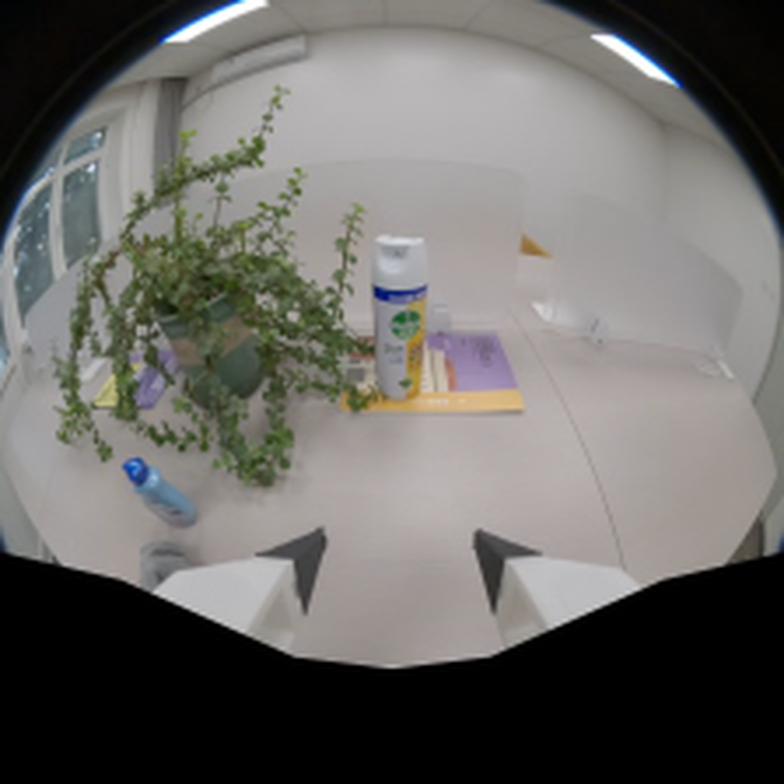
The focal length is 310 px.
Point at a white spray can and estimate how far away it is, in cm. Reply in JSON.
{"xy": [400, 264], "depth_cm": 29.8}
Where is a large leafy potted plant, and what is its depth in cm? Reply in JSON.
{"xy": [232, 302], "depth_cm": 33.9}
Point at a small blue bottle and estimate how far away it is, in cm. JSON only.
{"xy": [166, 502], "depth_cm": 24.0}
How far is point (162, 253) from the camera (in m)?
0.258
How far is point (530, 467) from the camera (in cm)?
33.9
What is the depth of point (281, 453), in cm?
32.0
